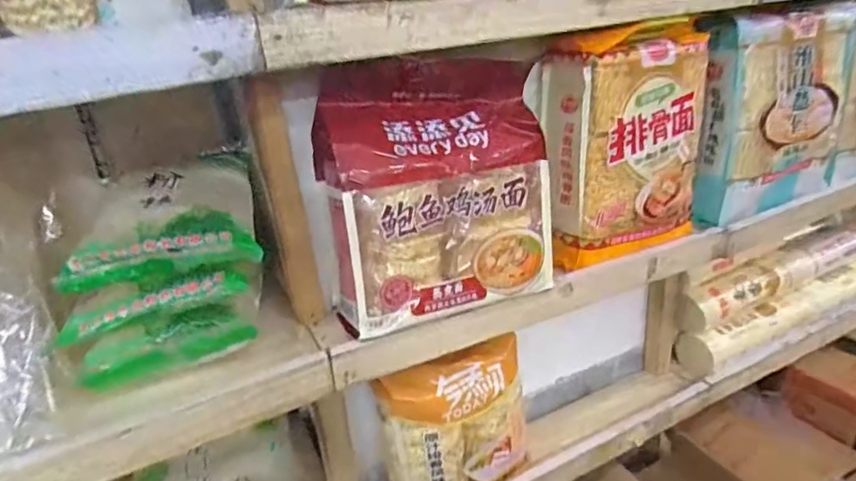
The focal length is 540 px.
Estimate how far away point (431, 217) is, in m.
0.47
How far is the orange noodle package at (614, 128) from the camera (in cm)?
62.8
